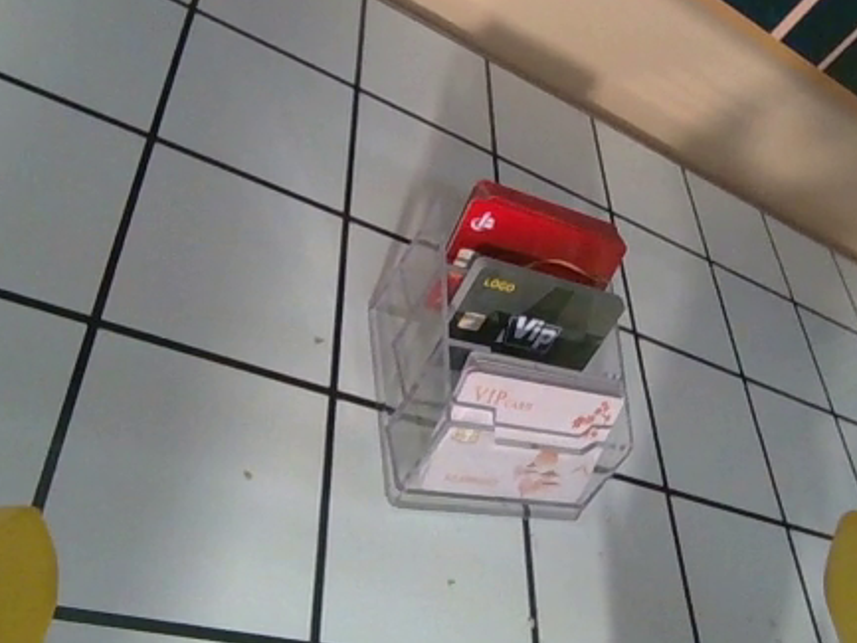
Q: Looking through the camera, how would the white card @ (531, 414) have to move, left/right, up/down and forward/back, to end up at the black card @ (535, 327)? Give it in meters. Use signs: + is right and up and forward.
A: [0.005, 0.034, 0.025]
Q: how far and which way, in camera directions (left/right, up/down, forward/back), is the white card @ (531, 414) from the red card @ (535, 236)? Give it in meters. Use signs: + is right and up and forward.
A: [-0.004, -0.075, -0.021]
